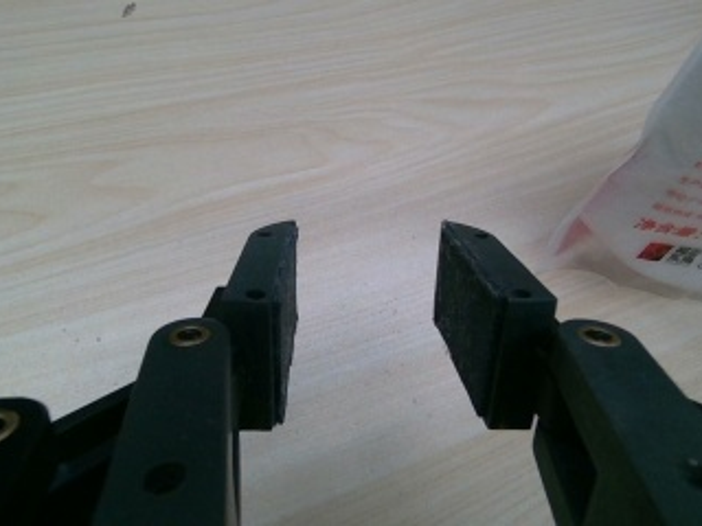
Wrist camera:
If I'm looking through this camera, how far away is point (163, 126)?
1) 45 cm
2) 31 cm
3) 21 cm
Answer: 3
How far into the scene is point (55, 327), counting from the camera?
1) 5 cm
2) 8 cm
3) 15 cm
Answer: 3
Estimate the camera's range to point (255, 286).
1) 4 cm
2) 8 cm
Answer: 2
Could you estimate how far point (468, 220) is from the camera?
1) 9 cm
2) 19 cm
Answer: 2
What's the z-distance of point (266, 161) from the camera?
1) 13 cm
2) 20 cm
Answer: 2
